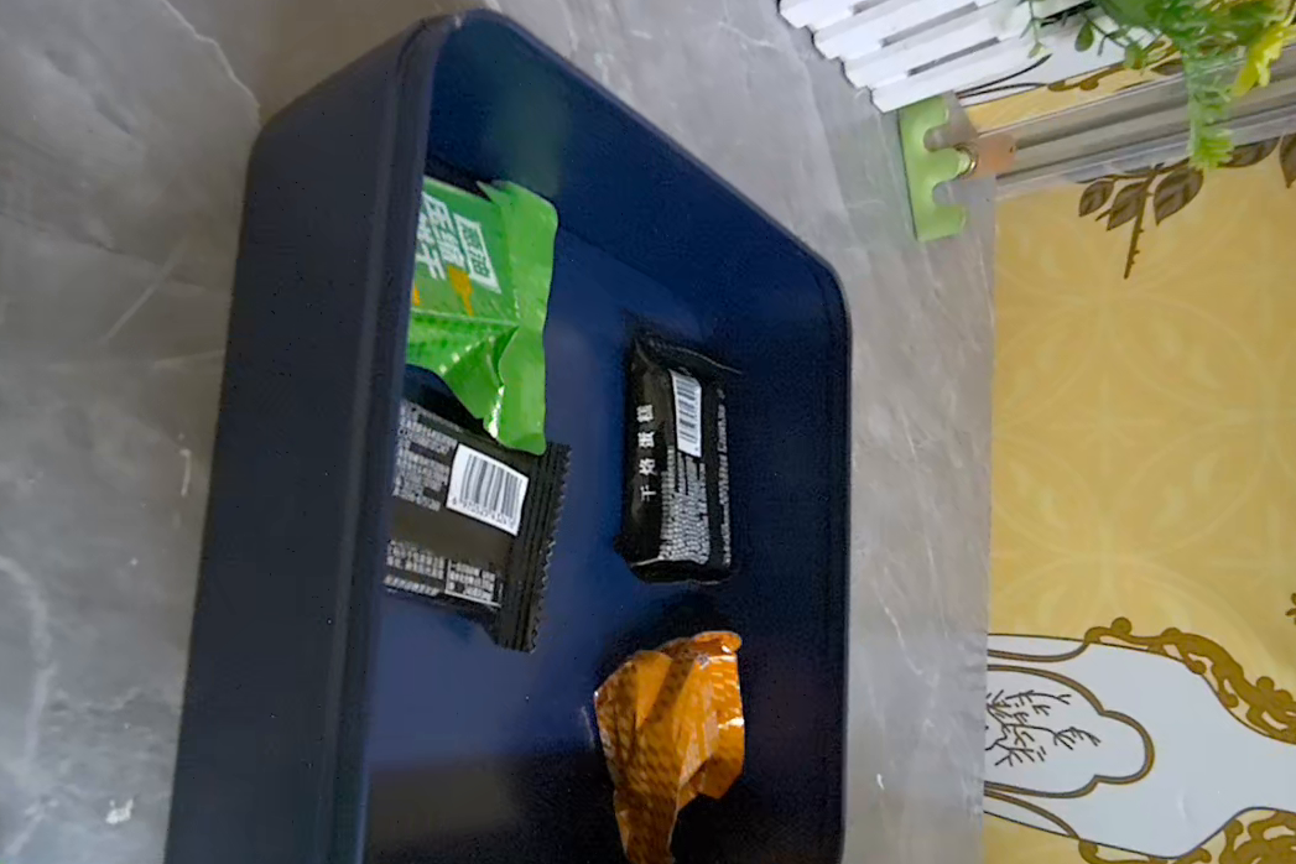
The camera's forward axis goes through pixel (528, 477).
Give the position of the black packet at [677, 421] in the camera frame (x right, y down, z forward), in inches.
(1.8, -0.5, 10.9)
